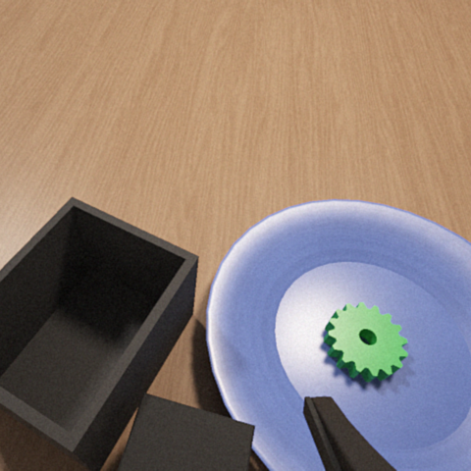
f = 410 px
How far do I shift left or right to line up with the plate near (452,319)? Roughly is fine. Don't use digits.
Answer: right by two hundred nine millimetres
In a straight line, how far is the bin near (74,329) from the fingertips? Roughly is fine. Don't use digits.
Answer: two hundred millimetres
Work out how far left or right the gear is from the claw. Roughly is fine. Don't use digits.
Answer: right by one hundred forty-four millimetres
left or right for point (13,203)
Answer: left
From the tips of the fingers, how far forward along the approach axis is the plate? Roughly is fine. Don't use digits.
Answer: one hundred sixty-three millimetres
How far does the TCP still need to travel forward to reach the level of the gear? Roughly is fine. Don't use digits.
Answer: one hundred forty-three millimetres
